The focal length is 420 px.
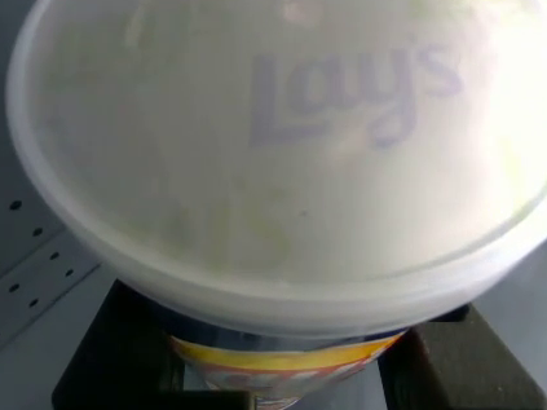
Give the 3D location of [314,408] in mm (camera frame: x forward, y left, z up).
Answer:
(216, -21, -104)

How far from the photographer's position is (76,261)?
9.53 inches

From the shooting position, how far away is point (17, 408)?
0.689 feet

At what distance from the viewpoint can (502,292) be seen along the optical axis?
0.259m

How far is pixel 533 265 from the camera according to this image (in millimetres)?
270

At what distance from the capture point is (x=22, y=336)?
23.0cm

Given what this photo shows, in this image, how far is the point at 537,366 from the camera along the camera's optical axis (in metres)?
0.235

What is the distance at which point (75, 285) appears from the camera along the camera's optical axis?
9.83 inches

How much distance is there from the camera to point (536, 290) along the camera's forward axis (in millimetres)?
260

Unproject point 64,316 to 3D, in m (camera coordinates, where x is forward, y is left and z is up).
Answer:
(0.239, 0.123, -0.066)

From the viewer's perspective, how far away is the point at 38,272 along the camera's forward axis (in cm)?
22.3
